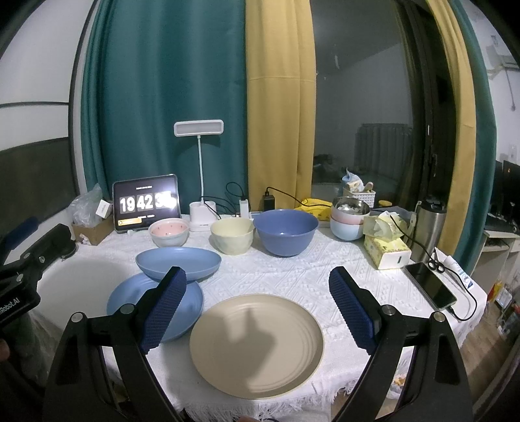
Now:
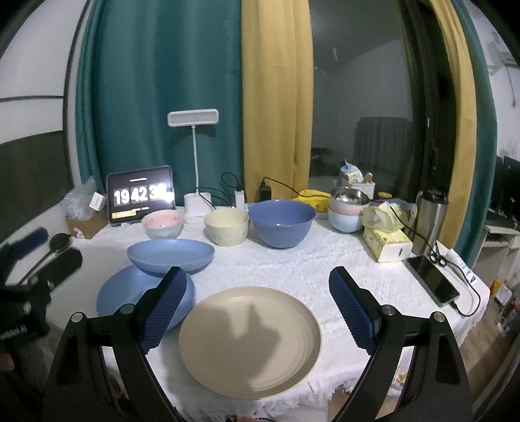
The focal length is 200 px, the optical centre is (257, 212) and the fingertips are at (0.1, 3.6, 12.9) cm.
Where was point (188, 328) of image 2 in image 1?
[196, 333]
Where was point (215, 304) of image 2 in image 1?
[221, 311]
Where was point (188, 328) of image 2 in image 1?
[196, 334]
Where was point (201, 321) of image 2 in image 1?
[207, 326]
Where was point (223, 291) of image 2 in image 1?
[229, 299]
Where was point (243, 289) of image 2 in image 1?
[249, 296]
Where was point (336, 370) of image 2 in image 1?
[337, 371]
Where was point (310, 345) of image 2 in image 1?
[313, 349]
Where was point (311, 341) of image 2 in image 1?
[314, 345]
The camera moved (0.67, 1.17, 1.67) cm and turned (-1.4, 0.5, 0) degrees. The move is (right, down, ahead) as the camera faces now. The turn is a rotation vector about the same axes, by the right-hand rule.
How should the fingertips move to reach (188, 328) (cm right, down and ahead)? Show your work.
In image 1: (196, 333)
Lens distortion: too large to triangulate
Depth by eye ≈ 23.7 cm
Right of the camera ≈ -9.8 cm
Down from the camera ≈ 16.5 cm
From the fingertips = (right, down, depth) - fingertips = (-9.8, 16.5, 23.7) - (0.1, 3.6, 12.9) = (-9.9, 12.9, 10.8) cm
Between the fingers? no
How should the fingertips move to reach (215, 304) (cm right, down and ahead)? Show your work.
In image 1: (221, 311)
Lens distortion: too large to triangulate
Depth by eye ≈ 28.8 cm
Right of the camera ≈ -6.6 cm
Down from the camera ≈ 14.7 cm
From the fingertips = (right, down, depth) - fingertips = (-6.6, 14.7, 28.8) - (0.1, 3.6, 12.9) = (-6.7, 11.1, 15.9) cm
Between the fingers? no
